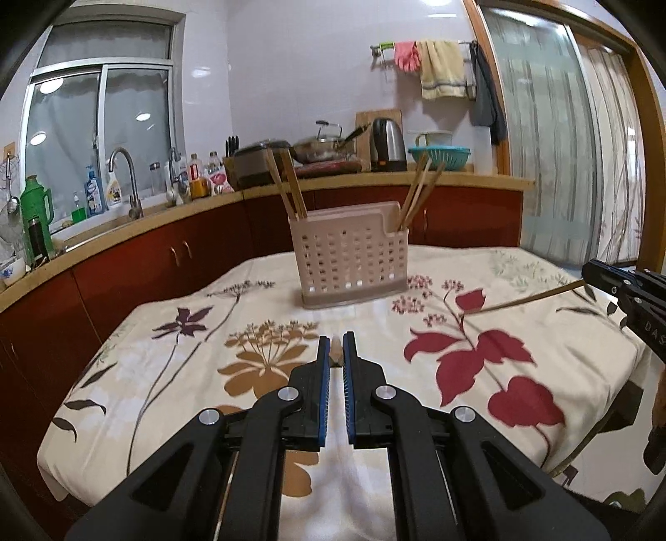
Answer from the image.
Find out if the basket at column 350, row 254 is farther than 0.53 m from the camera
A) No B) Yes
A) No

How far away from the viewer does the desk at column 175, row 366 sit?
A) 0.299 m B) 0.475 m
A) 0.299 m

Straight-line distance, the desk at column 175, row 366 to the basket at column 350, row 254?
A) 0.314 m B) 0.184 m C) 0.107 m D) 0.537 m
A) 0.314 m

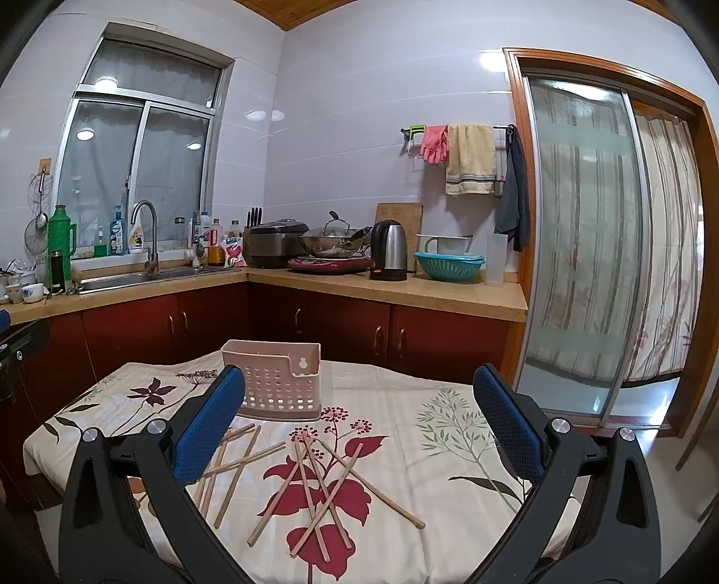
Find out if the small table at column 450, row 449 is farther than 0.27 m from the camera
A) No B) Yes
B) Yes

How far away from the viewer does the spot at column 174, row 435 sit?
A) 0.030 m B) 0.014 m C) 0.007 m D) 0.062 m
D) 0.062 m

Straight-line distance, the spot at column 174, row 435 to the small table at column 450, row 449?
A) 0.483 m B) 0.295 m
A) 0.483 m

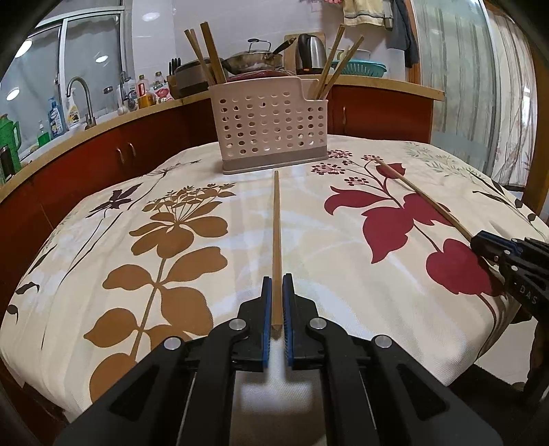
Find out if the darker chopstick at column 276, row 223 is farther than 0.089 m from the camera
A) Yes B) No
A) Yes

How far away from the viewer does the spot at column 298, row 57 sit?
A) 0.680 m B) 1.109 m
A) 0.680 m

Straight-line distance, the perforated pink holder at column 271, row 129 to the darker chopstick at column 276, row 223?
A) 0.185 m B) 0.100 m
A) 0.185 m

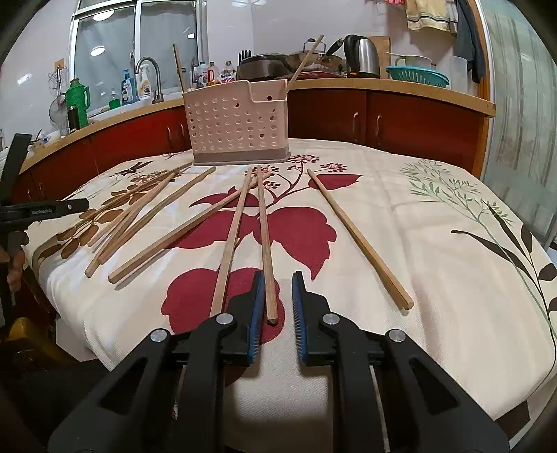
Find out if the kettle at column 362, row 56 is farther than 1 m from the camera
A) No B) Yes
A) No

How far away from the viewer does the pink perforated utensil holder at column 240, row 125 sit?
A) 0.157 m B) 0.330 m
B) 0.330 m

Straight-line distance, the pink perforated utensil holder at column 240, row 125 to the kettle at column 362, row 56?
A) 1.459 m B) 0.708 m
B) 0.708 m

